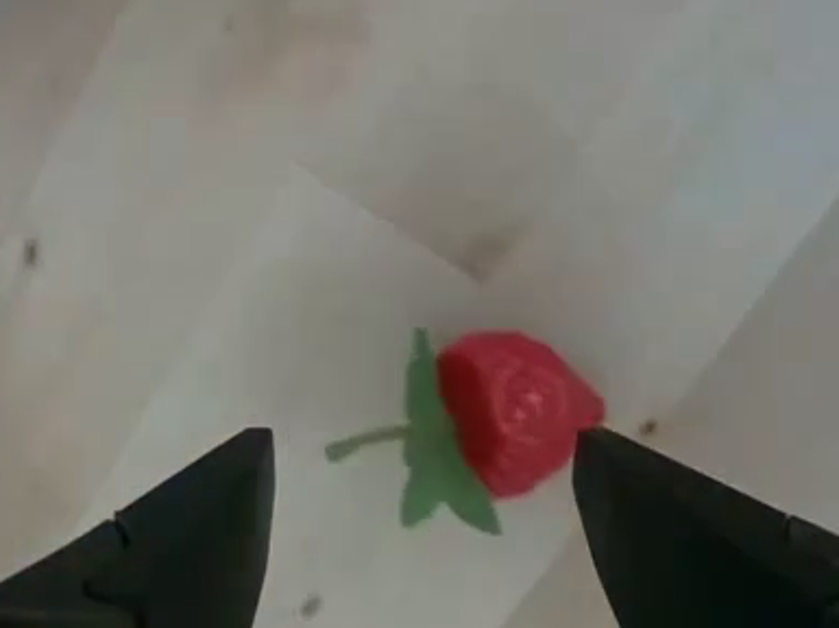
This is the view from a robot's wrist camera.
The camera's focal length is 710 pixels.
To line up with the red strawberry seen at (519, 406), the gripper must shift right.
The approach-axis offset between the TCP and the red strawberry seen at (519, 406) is 2 cm.
